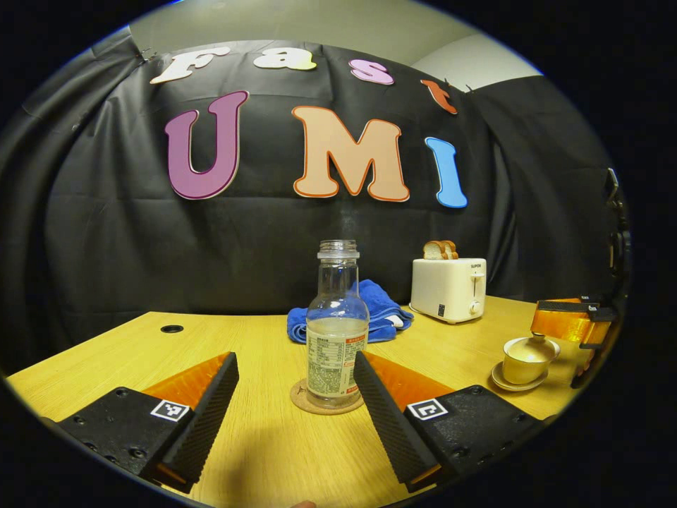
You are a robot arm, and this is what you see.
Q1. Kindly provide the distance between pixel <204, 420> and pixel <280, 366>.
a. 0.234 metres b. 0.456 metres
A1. a. 0.234 metres

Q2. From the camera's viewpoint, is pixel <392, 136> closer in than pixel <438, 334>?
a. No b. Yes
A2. a. No

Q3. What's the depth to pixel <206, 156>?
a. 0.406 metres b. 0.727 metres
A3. a. 0.406 metres

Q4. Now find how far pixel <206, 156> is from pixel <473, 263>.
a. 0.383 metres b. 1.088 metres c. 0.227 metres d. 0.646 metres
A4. d. 0.646 metres

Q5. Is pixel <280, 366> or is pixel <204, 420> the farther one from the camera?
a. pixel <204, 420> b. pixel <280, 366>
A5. b. pixel <280, 366>

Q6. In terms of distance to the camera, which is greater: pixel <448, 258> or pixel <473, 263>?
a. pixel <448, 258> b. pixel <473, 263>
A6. a. pixel <448, 258>

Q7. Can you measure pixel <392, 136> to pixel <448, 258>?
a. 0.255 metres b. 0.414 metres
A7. b. 0.414 metres

